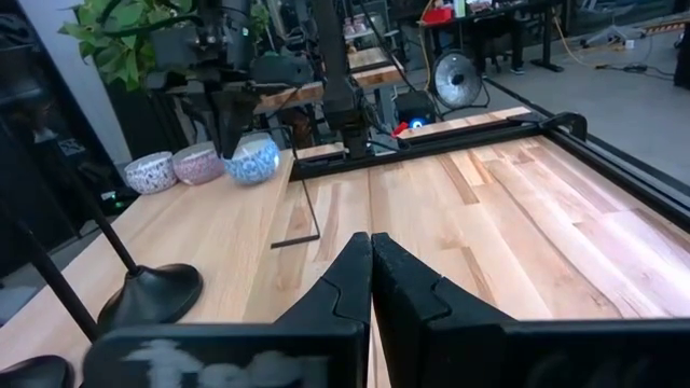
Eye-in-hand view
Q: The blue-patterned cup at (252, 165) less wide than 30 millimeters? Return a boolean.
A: False
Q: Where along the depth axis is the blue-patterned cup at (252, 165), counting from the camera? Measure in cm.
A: Somewhere near 39.9 centimeters.
